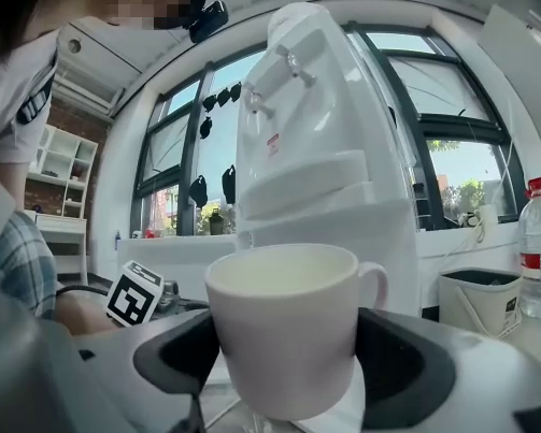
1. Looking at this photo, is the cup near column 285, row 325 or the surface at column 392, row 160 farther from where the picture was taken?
the surface at column 392, row 160
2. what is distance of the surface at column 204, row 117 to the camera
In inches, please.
58.2 inches
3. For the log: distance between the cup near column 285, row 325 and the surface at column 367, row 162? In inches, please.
6.1 inches
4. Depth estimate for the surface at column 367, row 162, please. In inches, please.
5.4 inches
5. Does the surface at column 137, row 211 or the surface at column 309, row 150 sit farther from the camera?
the surface at column 137, row 211
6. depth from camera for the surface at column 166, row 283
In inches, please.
8.8 inches
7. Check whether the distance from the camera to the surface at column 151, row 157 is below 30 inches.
no
